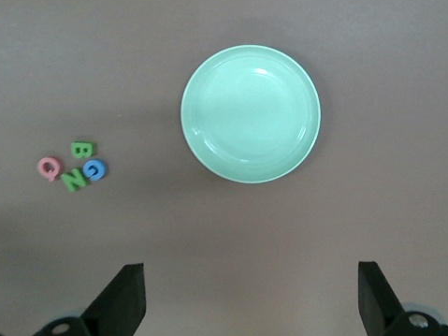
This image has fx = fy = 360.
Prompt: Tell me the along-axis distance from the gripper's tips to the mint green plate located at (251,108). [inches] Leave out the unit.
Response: 15.0

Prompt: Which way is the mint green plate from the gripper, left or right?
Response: left

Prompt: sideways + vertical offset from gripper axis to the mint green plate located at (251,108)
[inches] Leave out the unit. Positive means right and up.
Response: [-0.8, 2.3]

